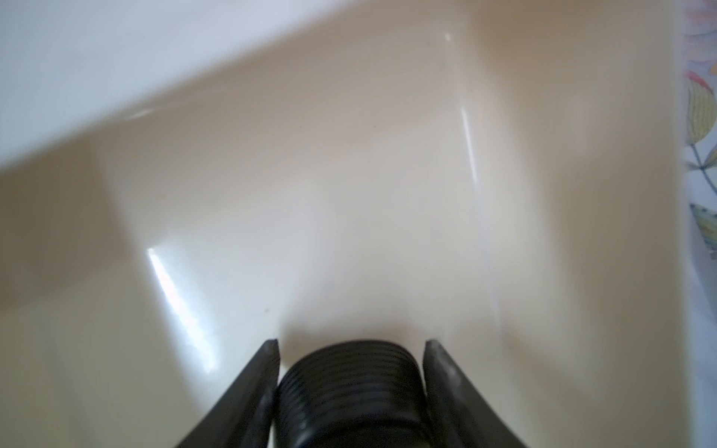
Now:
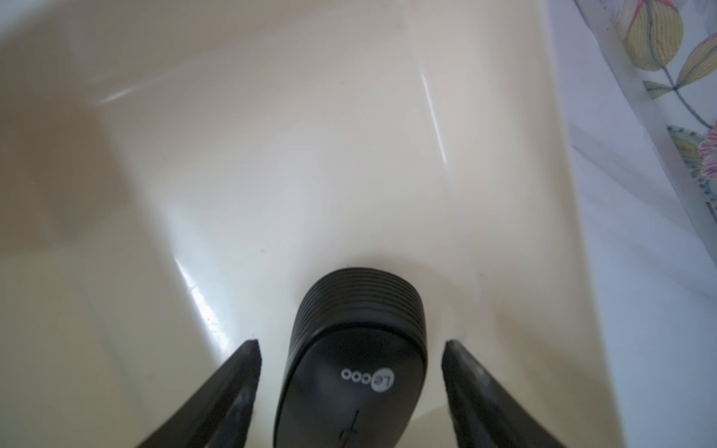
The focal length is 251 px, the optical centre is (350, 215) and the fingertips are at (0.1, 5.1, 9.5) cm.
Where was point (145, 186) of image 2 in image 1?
[140, 243]
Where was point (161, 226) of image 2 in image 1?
[153, 284]
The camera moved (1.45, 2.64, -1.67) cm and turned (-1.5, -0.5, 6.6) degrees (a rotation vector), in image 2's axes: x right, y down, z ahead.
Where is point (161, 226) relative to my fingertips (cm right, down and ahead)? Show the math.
Match in image 1: (153, 284)
Lens distortion: small
With the camera's turn undone = (153, 284) rotated by (1.5, 0.5, -6.6) degrees = (167, 298)
Parallax in y = 298 - 226 = 72 px
Pixels from centre = 298 - 215 = 83 px
Depth = (focal length * move down - pixels from centre * move ahead) / parallax = (251 * 2.64 - 83 * (-1.67)) / 72 = (662.64 - (-138.61)) / 72 = 801.25 / 72 = 11.1 cm
Right of the camera = (x - centre x) * depth / focal length = (161 - 350) * 11.1 / 251 = -8.4 cm
Down from the camera = (y - centre y) * depth / focal length = (226 - 215) * 11.1 / 251 = 0.5 cm
Offset = (right, down, depth) - fingertips = (-8.4, 0.5, 11.1) - (0.1, 5.1, 9.5) = (-8.5, -4.6, 1.6) cm
Between the fingers? no
